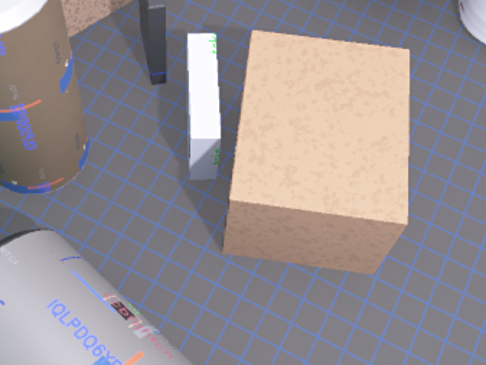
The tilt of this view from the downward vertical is 27 deg.
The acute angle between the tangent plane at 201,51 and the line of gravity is 90 deg.
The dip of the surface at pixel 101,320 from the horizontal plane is 34 deg.
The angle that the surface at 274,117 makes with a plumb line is 90 deg.
